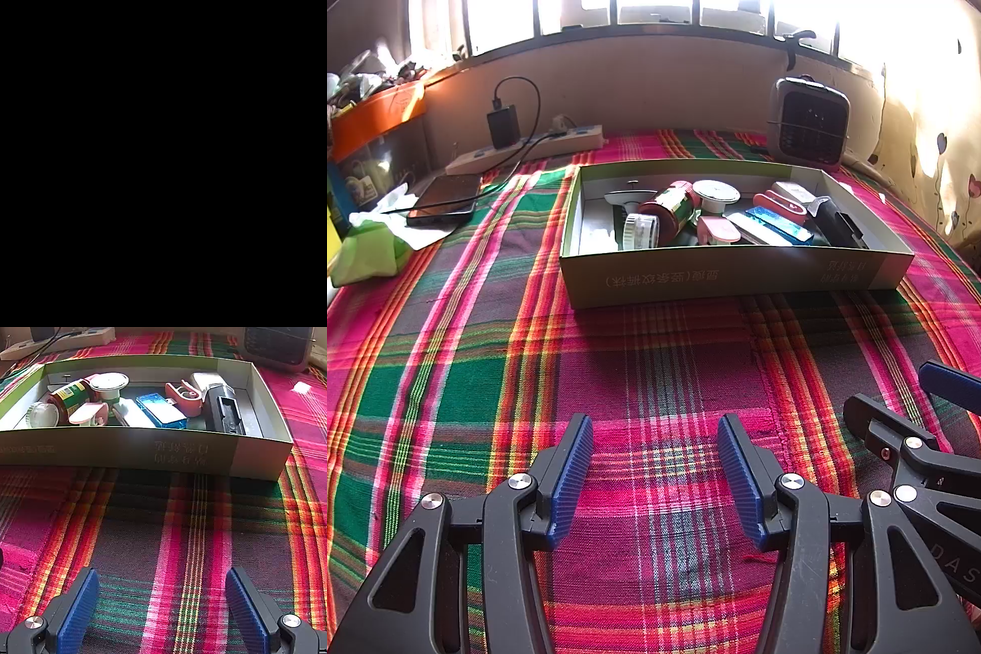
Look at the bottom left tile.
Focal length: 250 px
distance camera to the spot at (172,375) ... 10 inches
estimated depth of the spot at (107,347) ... 15 inches
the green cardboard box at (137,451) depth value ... 6 inches
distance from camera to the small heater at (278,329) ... 11 inches
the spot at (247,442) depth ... 6 inches
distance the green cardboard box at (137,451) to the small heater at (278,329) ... 12 inches
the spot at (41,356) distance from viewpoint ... 16 inches
